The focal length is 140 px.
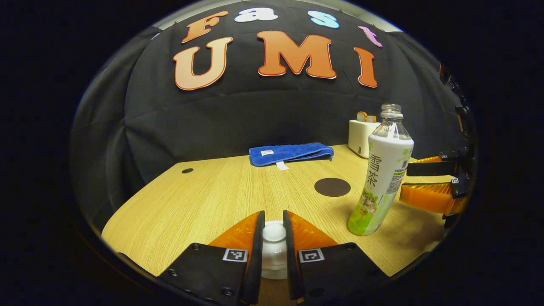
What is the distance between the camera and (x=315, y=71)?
1.541 ft

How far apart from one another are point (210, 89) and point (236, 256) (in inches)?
25.57

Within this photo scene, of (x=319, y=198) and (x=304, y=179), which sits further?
(x=304, y=179)

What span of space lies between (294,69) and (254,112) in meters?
0.289

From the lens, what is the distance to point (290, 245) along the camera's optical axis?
0.270 ft

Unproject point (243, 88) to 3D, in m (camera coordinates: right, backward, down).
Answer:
(-0.121, -0.514, -0.338)

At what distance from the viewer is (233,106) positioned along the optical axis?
0.549 meters

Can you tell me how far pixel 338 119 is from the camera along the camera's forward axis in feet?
1.969

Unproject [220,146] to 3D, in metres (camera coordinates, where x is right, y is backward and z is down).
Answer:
(-0.248, -0.626, -0.054)

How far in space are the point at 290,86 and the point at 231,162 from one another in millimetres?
468

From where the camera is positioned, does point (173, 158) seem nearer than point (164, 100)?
No

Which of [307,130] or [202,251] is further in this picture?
[307,130]

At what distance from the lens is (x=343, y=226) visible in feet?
0.643

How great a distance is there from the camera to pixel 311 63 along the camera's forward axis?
1.472 ft

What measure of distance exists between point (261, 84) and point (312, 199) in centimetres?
53.5

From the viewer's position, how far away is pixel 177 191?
1.151ft

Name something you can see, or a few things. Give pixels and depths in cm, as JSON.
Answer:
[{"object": "lid", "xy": [274, 233], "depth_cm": 10.5}]

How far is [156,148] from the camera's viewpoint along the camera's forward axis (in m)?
0.527
